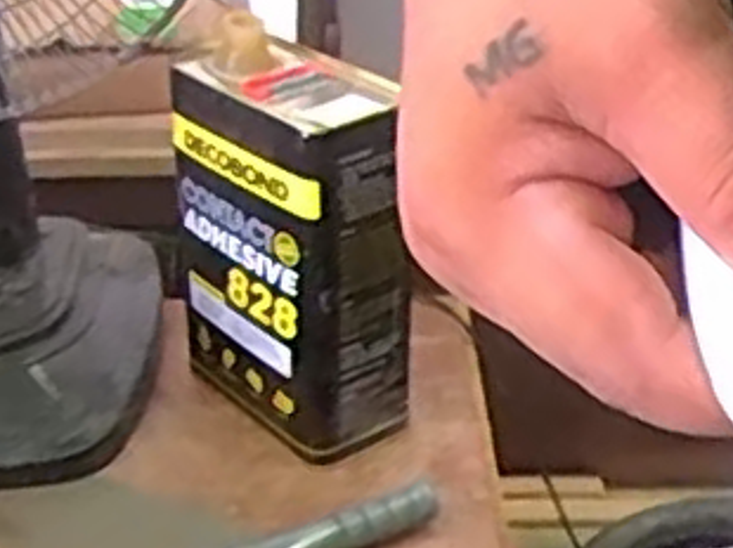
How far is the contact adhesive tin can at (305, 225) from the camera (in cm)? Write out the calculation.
Endpoints: (282, 41), (305, 460)
Actual size ≈ 27.9 cm
Apparent size = √((305 − 282)² + (460 − 41)²) = 420 px
Focal length ≈ 1310 px
Distance = focal length × actual size ÷ apparent size = 1310 × 27.9 ÷ 420 = 87.0 cm
